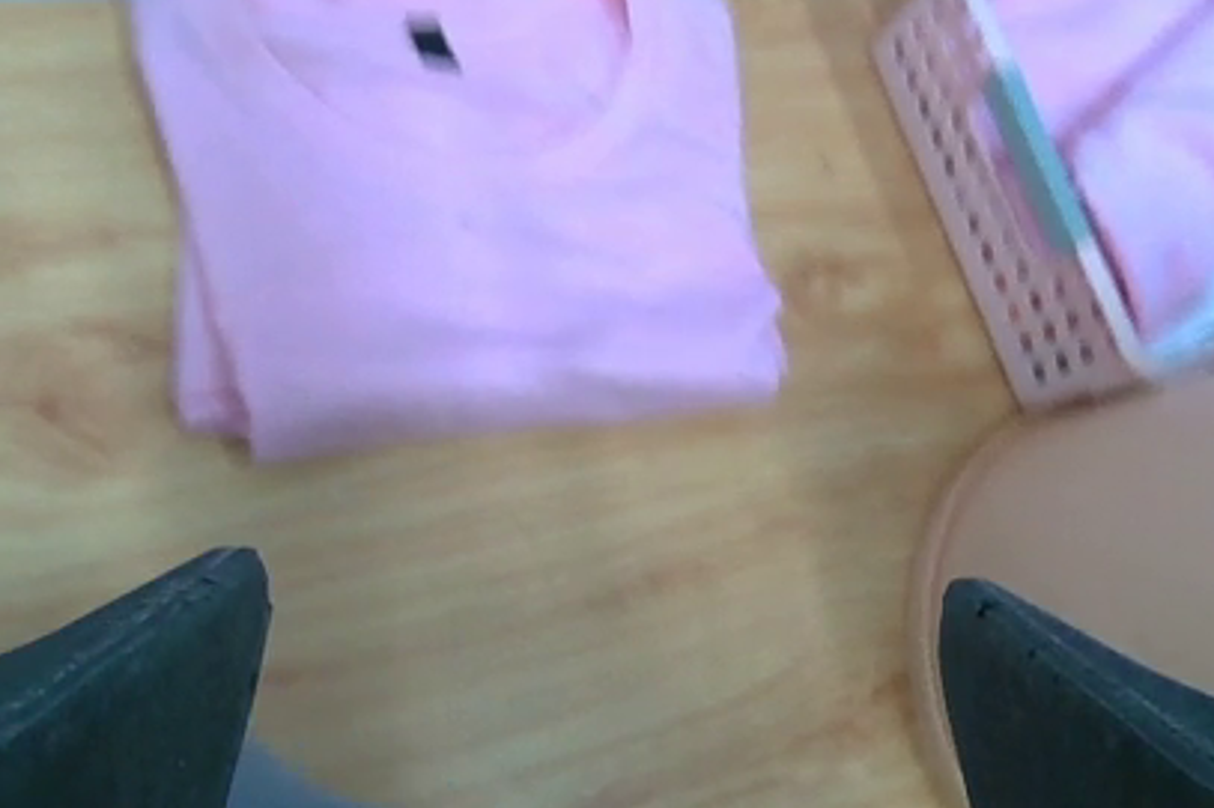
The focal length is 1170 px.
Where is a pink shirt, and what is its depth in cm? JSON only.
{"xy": [460, 168], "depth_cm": 44.1}
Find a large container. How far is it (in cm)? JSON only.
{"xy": [1018, 228], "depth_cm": 50.4}
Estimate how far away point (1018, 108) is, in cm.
47.5
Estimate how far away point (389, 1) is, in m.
0.45
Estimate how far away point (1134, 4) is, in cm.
54.9
